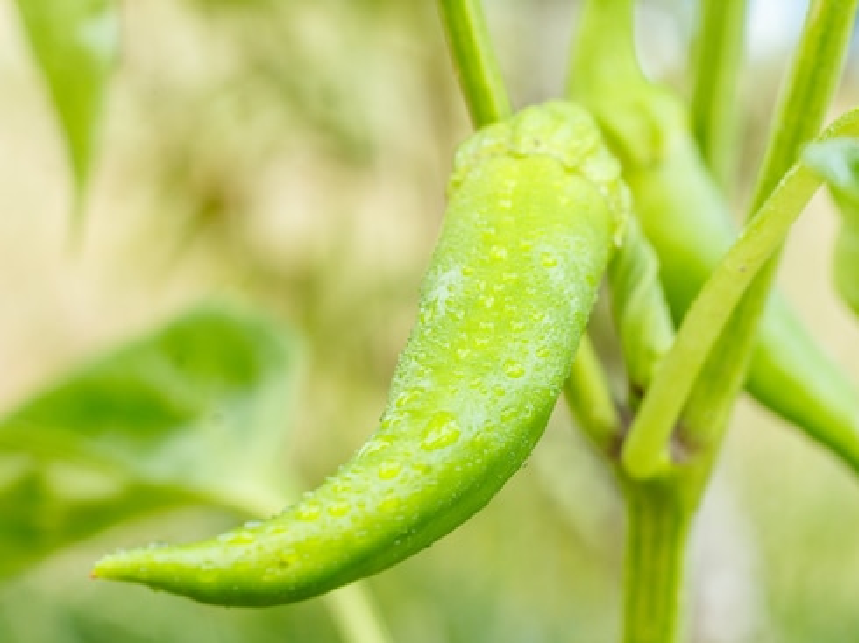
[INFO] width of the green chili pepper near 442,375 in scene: 1.8 cm
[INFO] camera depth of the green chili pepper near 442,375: 22.8 cm
